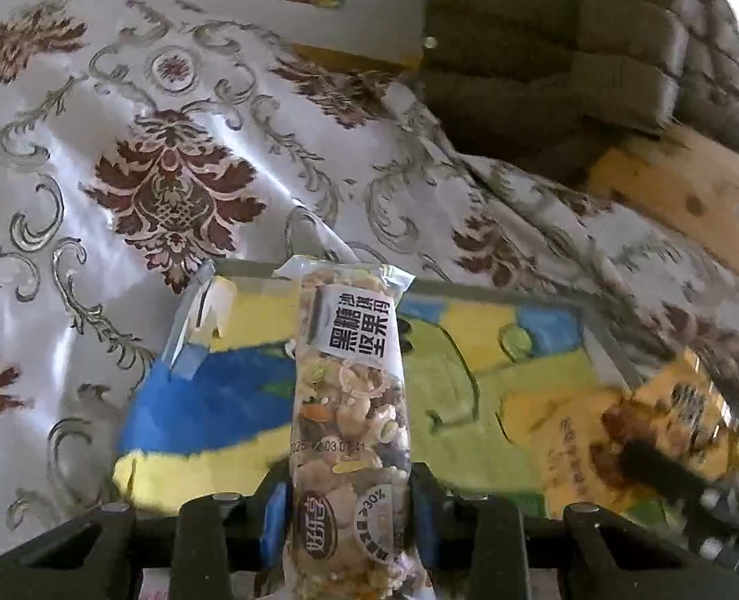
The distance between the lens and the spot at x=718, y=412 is 7 in.
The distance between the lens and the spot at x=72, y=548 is 3 in.
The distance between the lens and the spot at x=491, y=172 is 25 in.
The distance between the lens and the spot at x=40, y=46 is 17 in.
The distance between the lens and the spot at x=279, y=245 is 18 in.
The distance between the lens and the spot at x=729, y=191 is 20 in.
